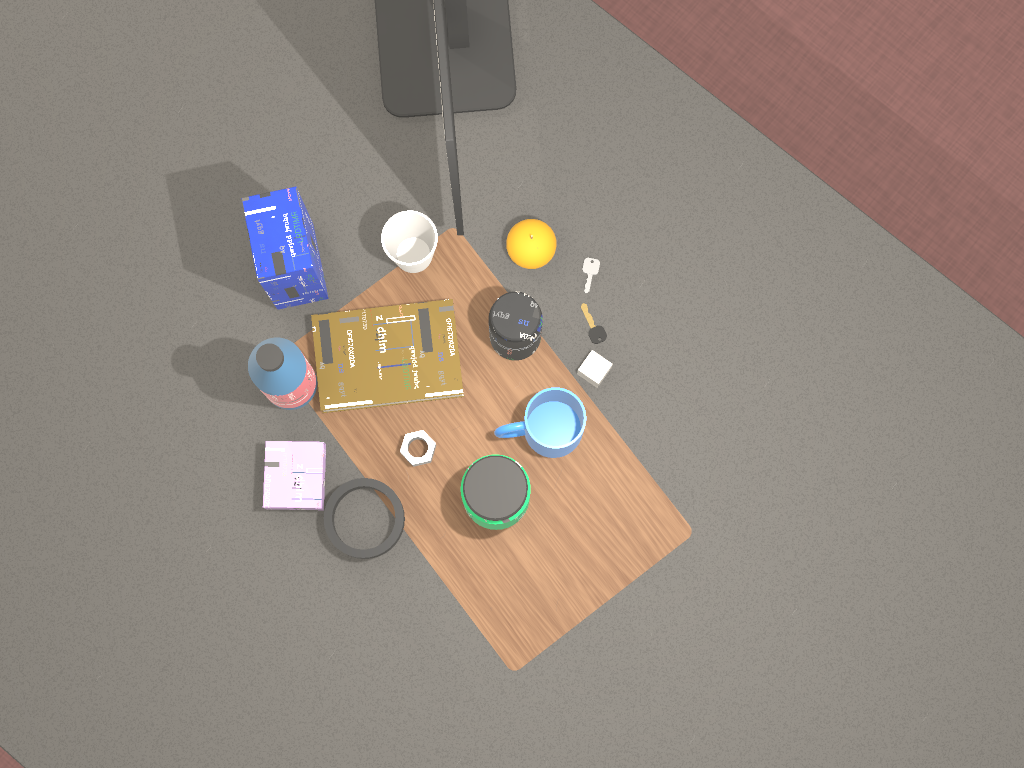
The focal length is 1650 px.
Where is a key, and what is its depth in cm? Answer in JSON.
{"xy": [590, 271], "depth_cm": 205.3}
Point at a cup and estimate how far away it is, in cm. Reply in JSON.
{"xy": [410, 240], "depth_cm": 205.8}
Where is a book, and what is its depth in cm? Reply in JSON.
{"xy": [387, 356], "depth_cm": 201.6}
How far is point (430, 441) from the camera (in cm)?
200.0
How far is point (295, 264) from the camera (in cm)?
188.6
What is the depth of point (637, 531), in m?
2.003
